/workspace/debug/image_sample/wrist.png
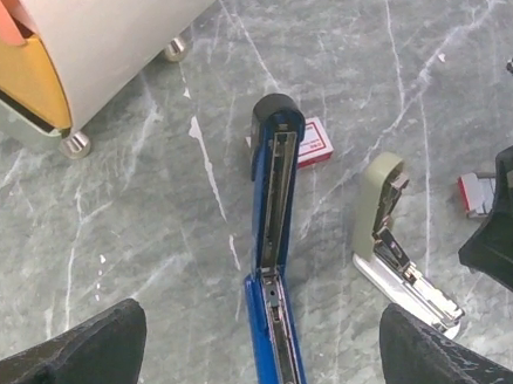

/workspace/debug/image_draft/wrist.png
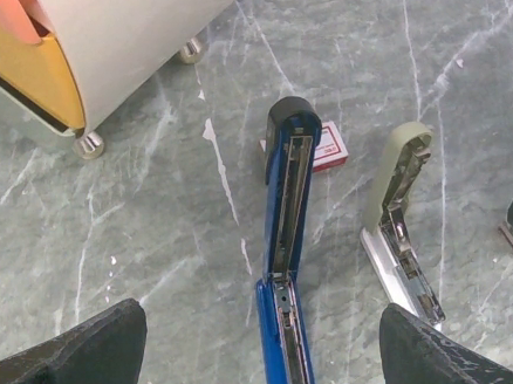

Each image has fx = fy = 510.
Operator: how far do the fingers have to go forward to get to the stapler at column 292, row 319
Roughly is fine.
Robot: about 11 centimetres
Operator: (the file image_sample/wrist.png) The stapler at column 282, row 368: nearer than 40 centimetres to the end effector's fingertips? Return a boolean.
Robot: true
